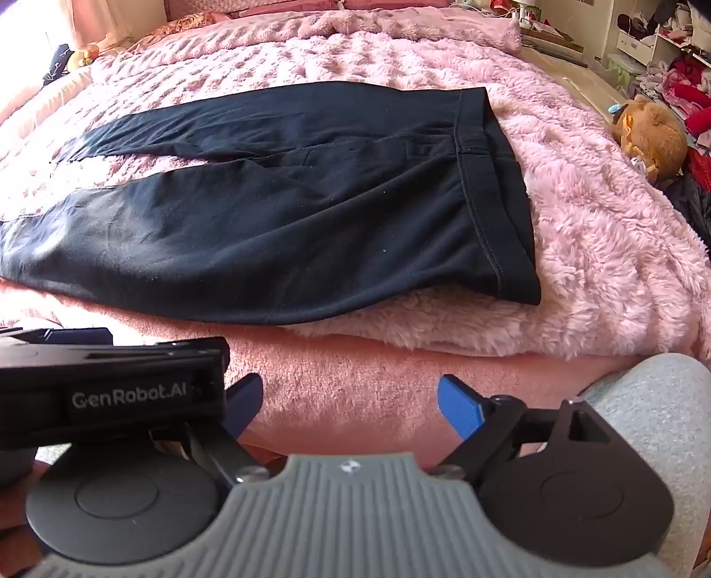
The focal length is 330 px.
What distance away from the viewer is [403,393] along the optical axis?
24.3 centimetres

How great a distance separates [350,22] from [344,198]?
0.824 meters

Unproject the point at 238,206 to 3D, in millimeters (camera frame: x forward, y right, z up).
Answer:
(312, -115, 91)

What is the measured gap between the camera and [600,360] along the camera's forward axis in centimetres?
22.7

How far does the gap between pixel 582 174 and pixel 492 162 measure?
0.330 ft

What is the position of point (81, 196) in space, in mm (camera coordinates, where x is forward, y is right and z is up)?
(342, -387, 144)

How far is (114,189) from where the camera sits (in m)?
0.366

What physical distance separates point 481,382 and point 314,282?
14.9 cm

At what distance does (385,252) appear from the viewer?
0.258m

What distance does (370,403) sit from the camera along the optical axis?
0.246 m

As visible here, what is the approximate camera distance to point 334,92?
43.0 centimetres

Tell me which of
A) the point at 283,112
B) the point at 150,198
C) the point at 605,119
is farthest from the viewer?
the point at 605,119

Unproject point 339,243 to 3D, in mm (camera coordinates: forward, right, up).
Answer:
(264, -11, 43)

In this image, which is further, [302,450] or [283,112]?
[283,112]

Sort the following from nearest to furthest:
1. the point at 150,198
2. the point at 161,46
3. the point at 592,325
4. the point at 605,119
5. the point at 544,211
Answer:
1. the point at 592,325
2. the point at 544,211
3. the point at 150,198
4. the point at 605,119
5. the point at 161,46

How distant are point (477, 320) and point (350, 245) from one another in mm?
113

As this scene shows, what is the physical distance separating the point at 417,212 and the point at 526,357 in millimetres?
150

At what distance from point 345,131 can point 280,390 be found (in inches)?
11.82

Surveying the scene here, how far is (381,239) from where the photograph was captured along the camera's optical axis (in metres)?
0.266

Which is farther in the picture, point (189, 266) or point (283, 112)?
point (283, 112)

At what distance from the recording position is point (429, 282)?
0.215 metres

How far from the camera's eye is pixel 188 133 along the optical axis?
0.427 meters
